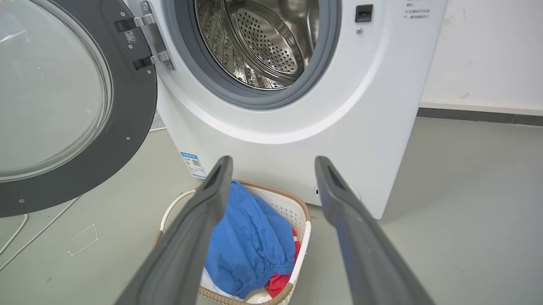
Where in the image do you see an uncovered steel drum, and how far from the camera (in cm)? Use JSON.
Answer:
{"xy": [263, 42], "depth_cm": 74.6}

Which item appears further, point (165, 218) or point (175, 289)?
point (165, 218)

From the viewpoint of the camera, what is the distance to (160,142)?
104.4 cm

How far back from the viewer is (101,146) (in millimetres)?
423

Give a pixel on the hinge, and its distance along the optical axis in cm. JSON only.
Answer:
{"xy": [160, 57], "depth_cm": 46.1}

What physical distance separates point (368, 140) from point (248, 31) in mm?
595

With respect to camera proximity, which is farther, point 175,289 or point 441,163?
point 441,163

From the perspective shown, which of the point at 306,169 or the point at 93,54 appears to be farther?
the point at 306,169

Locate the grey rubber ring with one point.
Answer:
(205,72)

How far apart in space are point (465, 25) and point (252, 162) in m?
0.831

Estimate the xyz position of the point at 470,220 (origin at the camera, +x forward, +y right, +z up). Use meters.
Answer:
(0.516, 0.518, -0.183)

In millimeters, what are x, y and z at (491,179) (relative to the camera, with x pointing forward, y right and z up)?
(598, 666, -90)

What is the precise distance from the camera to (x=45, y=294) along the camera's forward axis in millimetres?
516

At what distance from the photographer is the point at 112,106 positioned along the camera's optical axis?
1.357 ft

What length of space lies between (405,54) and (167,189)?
79.6 centimetres

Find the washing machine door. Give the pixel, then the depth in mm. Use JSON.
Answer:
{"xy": [64, 105], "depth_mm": 364}

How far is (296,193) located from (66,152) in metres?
0.513

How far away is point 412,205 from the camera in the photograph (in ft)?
1.894

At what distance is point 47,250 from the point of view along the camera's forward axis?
626 mm

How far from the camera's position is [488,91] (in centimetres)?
73.8

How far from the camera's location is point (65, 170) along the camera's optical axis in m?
0.397
